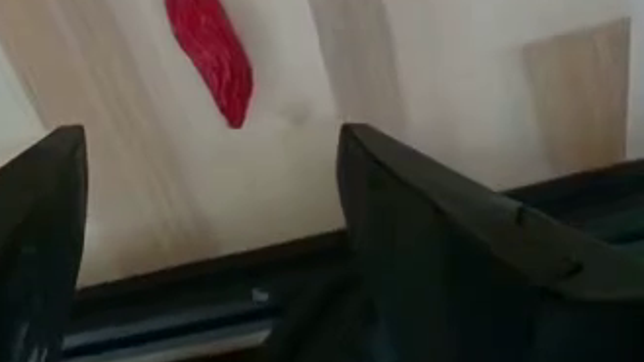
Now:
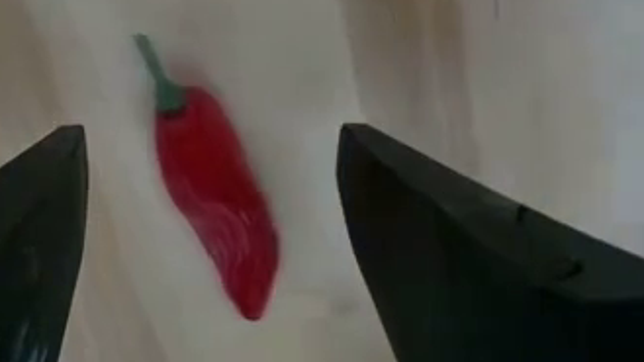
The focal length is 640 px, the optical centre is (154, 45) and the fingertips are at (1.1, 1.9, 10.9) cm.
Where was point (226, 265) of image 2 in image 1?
[217, 91]
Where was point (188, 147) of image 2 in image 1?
[189, 11]
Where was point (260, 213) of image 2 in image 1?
[238, 55]
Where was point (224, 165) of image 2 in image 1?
[213, 22]
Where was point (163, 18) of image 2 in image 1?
out of view
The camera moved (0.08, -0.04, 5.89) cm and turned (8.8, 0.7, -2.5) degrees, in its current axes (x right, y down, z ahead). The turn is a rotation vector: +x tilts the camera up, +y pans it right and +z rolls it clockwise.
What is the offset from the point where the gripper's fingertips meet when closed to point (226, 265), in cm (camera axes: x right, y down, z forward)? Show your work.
Same point in image 1: (217, 91)
Lens distortion: small
With the camera's turn undone = (217, 91) rotated by (-8.8, -0.7, 2.5) degrees = (206, 194)
Parallax in y = 194 - 265 = -71 px
Pixels from centre = 194 - 45 = 149 px
Depth = (focal length * move down - pixels from centre * move ahead) / parallax = (640 * (-0.04) - 149 * 5.89) / (-71) = (-25.6 - 877.61) / (-71) = -903.21 / (-71) = 12.7 cm
Right of the camera = (x - centre x) * depth / focal length = (226 - 154) * 12.7 / 640 = 1.4 cm
Down from the camera = (y - centre y) * depth / focal length = (265 - 45) * 12.7 / 640 = 4.4 cm
From the fingertips = (right, down, depth) - fingertips = (1.4, 4.4, 12.7) - (1.1, 1.9, 10.9) = (0.3, 2.5, 1.8) cm
Between the fingers? no
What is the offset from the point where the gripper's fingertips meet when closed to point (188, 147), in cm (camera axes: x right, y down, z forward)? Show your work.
Same point in image 1: (189, 11)
Lens distortion: small
With the camera's turn undone = (189, 11) rotated by (-8.8, -0.7, 2.5) degrees = (181, 111)
Parallax in y = 111 - 147 = -36 px
Pixels from centre = 111 - 45 = 66 px
Depth = (focal length * move down - pixels from centre * move ahead) / parallax = (640 * (-0.04) - 66 * 5.89) / (-36) = (-25.6 - 388.74) / (-36) = -414.34 / (-36) = 11.5 cm
Right of the camera = (x - centre x) * depth / focal length = (188 - 154) * 11.5 / 640 = 0.6 cm
Down from the camera = (y - centre y) * depth / focal length = (147 - 45) * 11.5 / 640 = 1.8 cm
From the fingertips = (right, down, depth) - fingertips = (0.6, 1.8, 11.5) - (1.1, 1.9, 10.9) = (-0.5, -0.1, 0.6) cm
Between the fingers? maybe
